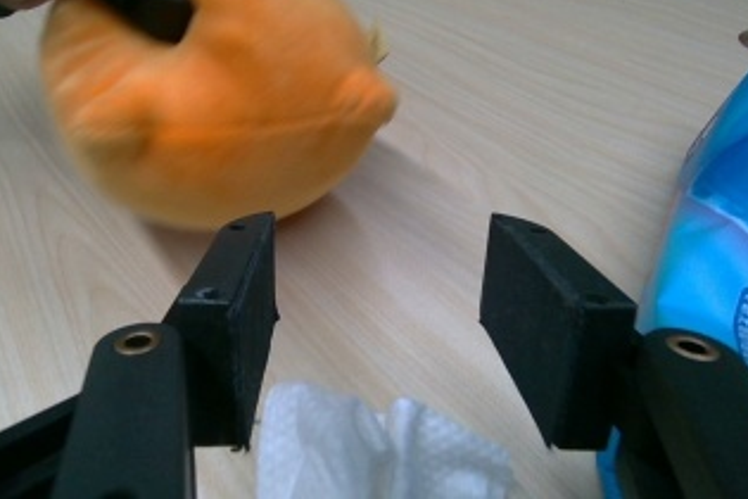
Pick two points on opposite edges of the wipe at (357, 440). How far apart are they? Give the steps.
True size ≈ 6.6 cm
Edge pixels: (260, 440), (490, 440)
Apparent size = 490 − 260 = 230 px
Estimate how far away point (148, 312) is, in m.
0.214
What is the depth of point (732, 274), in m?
0.144
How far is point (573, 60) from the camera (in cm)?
34.9
